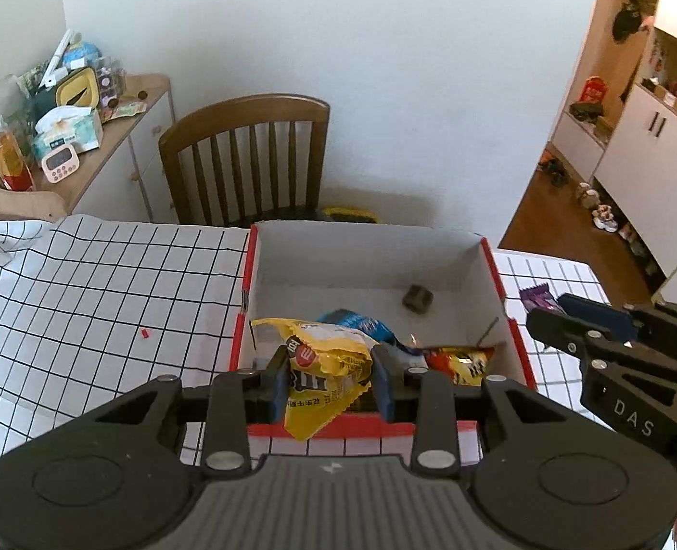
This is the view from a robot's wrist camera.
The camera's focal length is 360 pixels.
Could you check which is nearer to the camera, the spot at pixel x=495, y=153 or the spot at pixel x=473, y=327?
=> the spot at pixel x=473, y=327
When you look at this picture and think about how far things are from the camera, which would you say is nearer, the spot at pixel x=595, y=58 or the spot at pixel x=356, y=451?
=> the spot at pixel x=356, y=451
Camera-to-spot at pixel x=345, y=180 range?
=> about 1.226 meters
